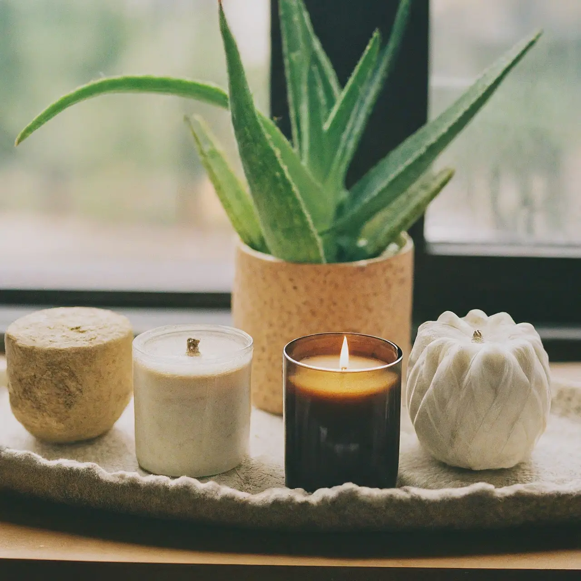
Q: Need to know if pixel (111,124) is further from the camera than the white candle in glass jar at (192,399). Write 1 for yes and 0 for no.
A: 1
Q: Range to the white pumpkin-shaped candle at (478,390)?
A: Around 69.9 cm.
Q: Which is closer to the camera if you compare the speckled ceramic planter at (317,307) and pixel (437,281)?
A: The speckled ceramic planter at (317,307) is closest.
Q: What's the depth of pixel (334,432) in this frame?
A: About 68.9 cm from the camera.
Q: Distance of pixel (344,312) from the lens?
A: Pixel (344,312) sits about 79.9 cm away.
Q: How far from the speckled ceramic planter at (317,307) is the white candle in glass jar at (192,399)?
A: Straight line: 13.1 cm.
